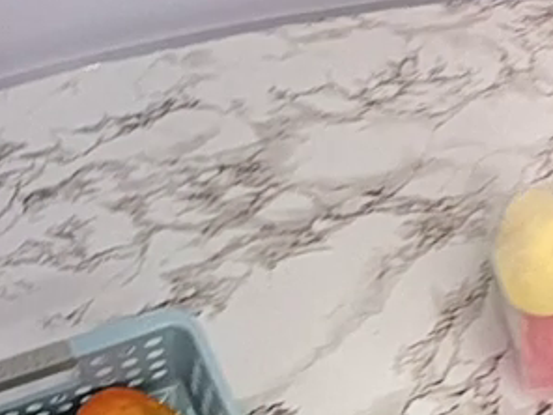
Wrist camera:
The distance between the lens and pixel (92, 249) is 0.417 metres.
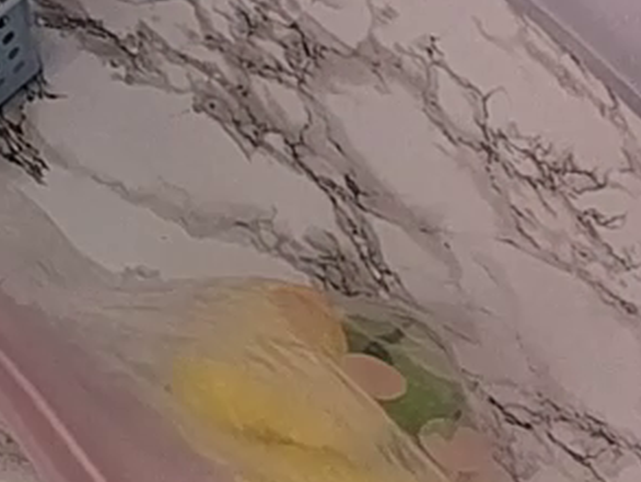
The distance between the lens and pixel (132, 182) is 0.416 metres.
